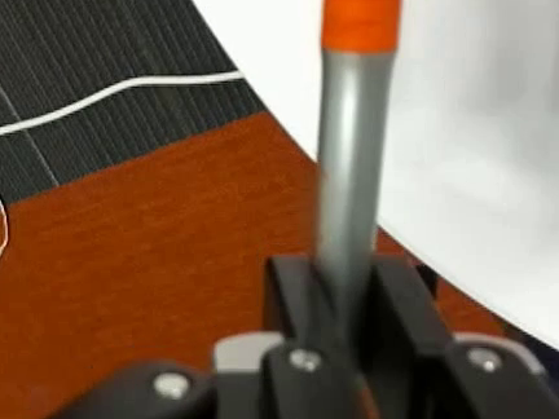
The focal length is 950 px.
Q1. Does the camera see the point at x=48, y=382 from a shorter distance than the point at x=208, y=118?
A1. No

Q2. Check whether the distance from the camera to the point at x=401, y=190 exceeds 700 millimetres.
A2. No

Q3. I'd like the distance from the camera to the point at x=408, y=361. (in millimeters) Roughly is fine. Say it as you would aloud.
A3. One hundred forty-three millimetres

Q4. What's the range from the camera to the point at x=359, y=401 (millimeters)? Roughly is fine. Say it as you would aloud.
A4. One hundred twenty-three millimetres

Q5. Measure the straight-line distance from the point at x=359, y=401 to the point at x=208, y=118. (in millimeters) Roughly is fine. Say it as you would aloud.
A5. Nine hundred thirty-nine millimetres

